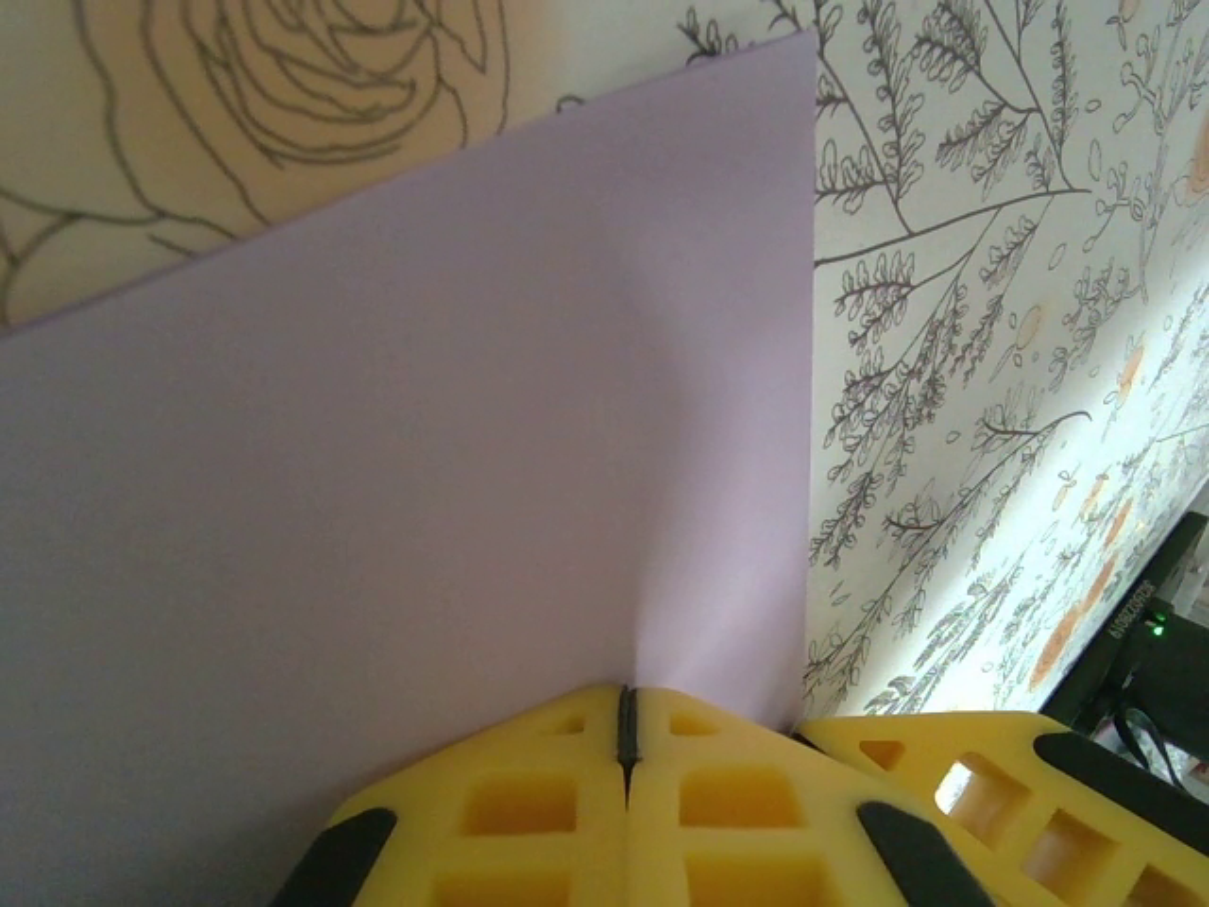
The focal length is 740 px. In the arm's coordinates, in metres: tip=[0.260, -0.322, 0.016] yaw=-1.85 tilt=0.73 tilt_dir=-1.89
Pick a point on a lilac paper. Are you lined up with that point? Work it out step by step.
Lilac paper: at (446, 454)
Where the gripper would land if lowered straight down: (616, 716)
Offset right in the image ≈ -0.019 m
Offset up in the image ≈ 0.045 m
Image right, in the arm's axes = (cos(yaw), sin(yaw)) = (cos(-1.85), sin(-1.85)) = (-0.276, -0.961)
Image up, in the arm's axes = (-sin(yaw), cos(yaw)) = (0.961, -0.276)
Move = offset right × image right + offset up × image up = -0.019 × (-0.276, -0.961) + 0.045 × (0.961, -0.276) = (0.048, 0.006) m
New position = tip + move = (0.260, -0.322) + (0.048, 0.006) = (0.308, -0.316) m
Length of the move = √(0.048² + 0.006²) = 0.048 m
Lined up (within 0.02 m)? 0.048 ≥ 0.02, so no
